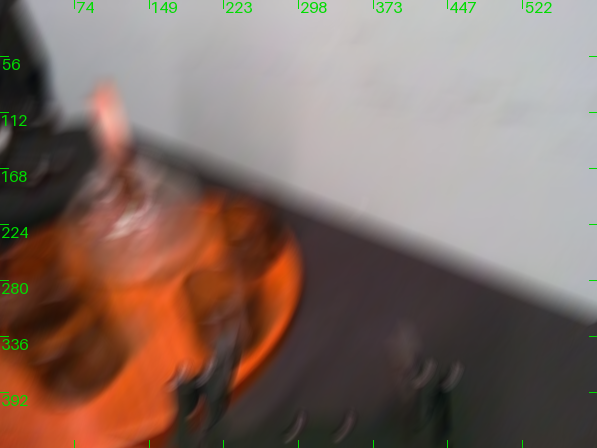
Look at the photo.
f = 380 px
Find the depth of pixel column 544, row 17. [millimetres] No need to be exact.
The camera sees pixel column 544, row 17 at a depth of 298 mm.
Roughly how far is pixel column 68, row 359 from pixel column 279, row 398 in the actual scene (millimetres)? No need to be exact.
The vector from pixel column 68, row 359 to pixel column 279, row 398 has a length of 152 mm.
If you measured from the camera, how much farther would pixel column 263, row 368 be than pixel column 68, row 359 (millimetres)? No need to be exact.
Pixel column 263, row 368 is more remote from the camera than pixel column 68, row 359 by 46 mm.
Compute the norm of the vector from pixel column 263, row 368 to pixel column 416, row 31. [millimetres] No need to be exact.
From pixel column 263, row 368 to pixel column 416, row 31 it is 335 mm.
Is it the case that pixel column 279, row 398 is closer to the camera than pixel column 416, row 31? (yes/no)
Yes
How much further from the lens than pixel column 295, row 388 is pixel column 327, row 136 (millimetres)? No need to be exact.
The depth gap between pixel column 295, row 388 and the farther pixel column 327, row 136 is 184 mm.
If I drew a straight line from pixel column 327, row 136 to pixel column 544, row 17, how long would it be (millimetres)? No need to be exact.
Measured in 3D, the distance from pixel column 327, row 136 to pixel column 544, row 17 is 245 mm.
